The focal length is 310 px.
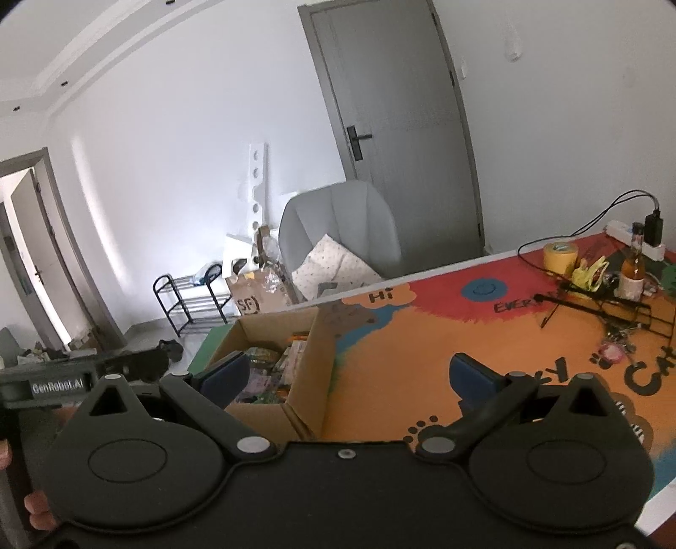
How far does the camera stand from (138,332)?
253.9 cm

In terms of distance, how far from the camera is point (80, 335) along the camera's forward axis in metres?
2.183

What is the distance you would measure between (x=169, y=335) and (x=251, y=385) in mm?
2399

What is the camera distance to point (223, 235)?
2169 millimetres

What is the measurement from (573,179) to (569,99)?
1.001ft

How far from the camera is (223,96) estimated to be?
5.791ft

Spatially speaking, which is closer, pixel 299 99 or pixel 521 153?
pixel 521 153

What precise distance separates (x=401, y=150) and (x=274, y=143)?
2.737 feet

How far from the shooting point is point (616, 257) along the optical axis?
0.539 metres

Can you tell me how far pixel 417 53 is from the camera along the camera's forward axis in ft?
5.375

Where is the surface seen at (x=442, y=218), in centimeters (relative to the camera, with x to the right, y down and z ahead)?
(67.0, -42.3, 212.7)

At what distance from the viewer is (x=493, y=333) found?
1.562 feet

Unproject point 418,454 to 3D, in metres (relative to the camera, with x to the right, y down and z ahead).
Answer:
(0.014, 0.035, 0.055)

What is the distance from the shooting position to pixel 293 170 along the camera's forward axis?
199.2cm

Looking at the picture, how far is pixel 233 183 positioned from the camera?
2.019m

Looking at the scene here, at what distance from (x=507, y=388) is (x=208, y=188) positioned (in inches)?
90.84

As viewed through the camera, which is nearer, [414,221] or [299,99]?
[299,99]

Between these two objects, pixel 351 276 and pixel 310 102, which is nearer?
pixel 351 276

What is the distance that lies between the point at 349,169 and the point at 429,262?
2.908 ft

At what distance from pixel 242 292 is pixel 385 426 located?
1.802 m

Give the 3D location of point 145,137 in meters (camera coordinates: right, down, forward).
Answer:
(-1.516, -1.066, 1.856)

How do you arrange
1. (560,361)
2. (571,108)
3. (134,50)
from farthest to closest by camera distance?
(134,50)
(571,108)
(560,361)

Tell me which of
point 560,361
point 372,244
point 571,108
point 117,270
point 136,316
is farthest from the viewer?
point 136,316
